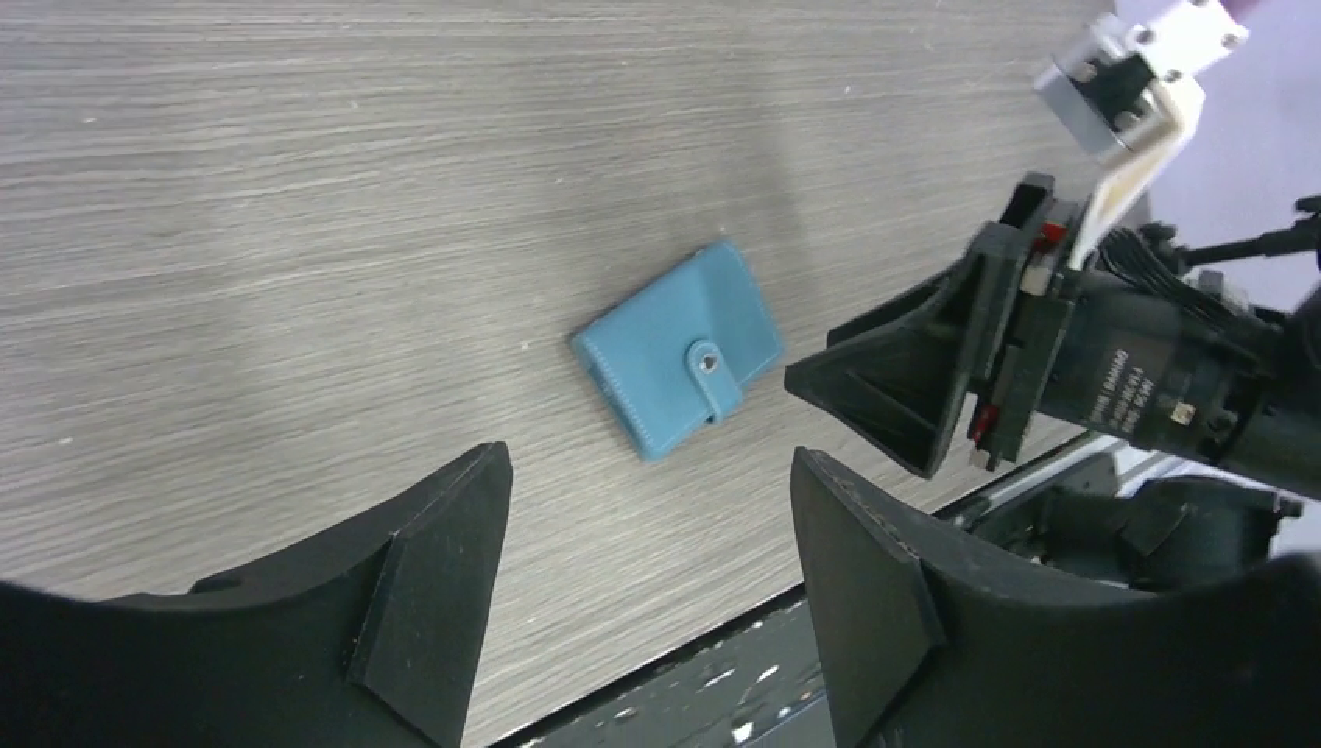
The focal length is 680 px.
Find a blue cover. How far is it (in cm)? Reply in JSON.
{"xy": [681, 346], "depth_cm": 34.4}
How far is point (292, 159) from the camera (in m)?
0.28
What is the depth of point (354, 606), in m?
0.07
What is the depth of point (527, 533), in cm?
32.0
